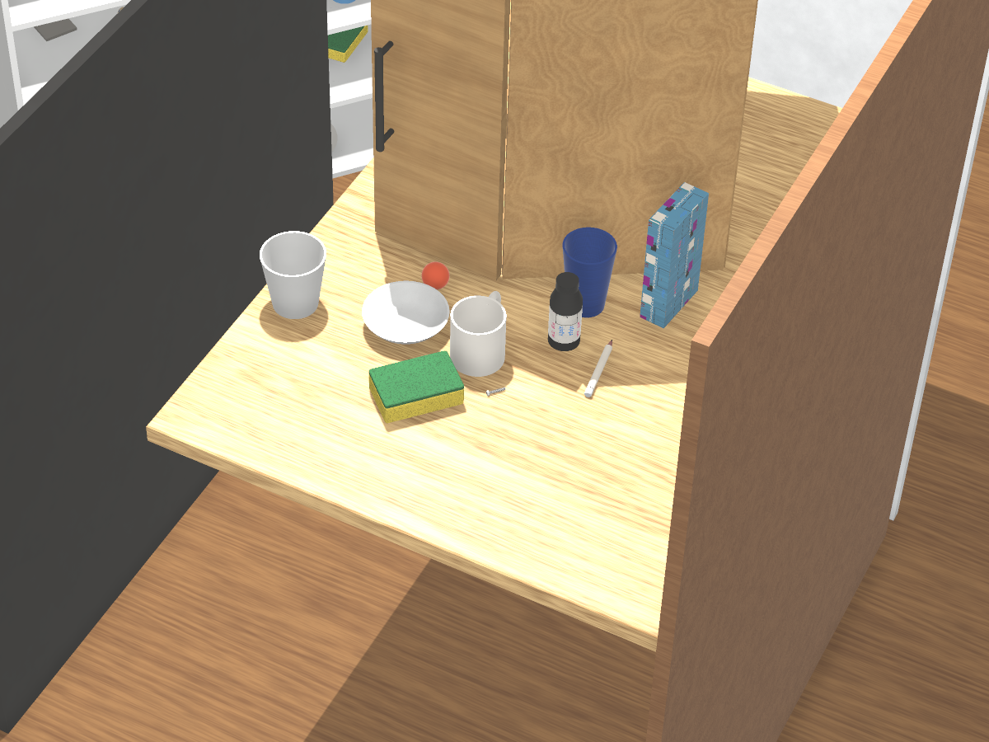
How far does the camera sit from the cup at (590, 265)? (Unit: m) It's 3.19 m away.
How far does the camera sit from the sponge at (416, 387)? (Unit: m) It's 3.13 m away.
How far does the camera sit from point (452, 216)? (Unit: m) It's 3.27 m away.
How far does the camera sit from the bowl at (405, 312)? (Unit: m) It's 3.26 m away.
